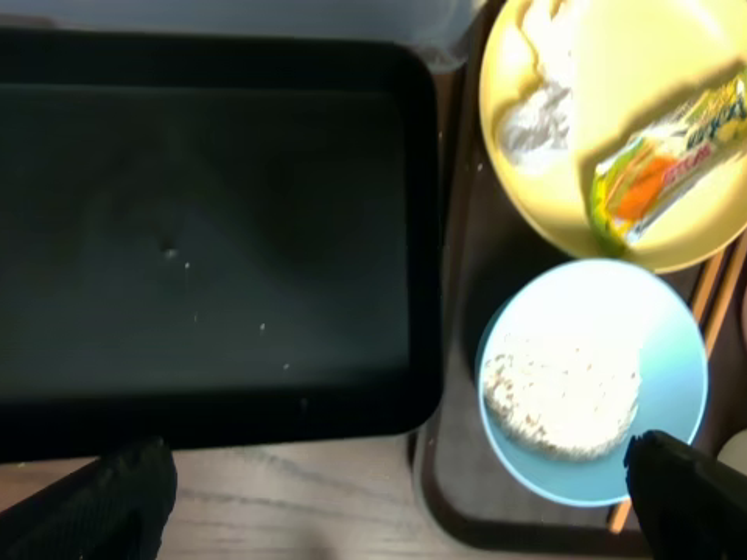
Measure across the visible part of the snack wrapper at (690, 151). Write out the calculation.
True size ≈ 4.1 cm
Edges: (664, 116), (707, 173)
Size in the image = √((707 - 664)² + (173 - 116)²) = 71 px
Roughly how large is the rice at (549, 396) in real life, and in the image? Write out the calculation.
True size ≈ 8.9 cm
Edges: (484, 388), (636, 407)
Size in the image = √((636 - 484)² + (407 - 388)²) = 153 px
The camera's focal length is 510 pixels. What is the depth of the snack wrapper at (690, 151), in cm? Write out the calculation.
Depth = focal length × true size / size in the image = 510 × 4.1 / 71 = 29.5 cm
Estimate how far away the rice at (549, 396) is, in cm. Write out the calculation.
Depth = focal length × true size / size in the image = 510 × 8.9 / 153 = 29.7 cm
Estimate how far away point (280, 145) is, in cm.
26.7
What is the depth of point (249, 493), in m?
0.27
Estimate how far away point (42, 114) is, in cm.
25.1
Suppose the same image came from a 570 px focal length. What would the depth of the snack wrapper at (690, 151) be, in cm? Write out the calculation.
Depth = focal length × true size / size in the image = 570 × 4.1 / 71 = 32.9 cm
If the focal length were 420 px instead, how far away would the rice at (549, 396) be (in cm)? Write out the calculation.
Depth = focal length × true size / size in the image = 420 × 8.9 / 153 = 24.4 cm
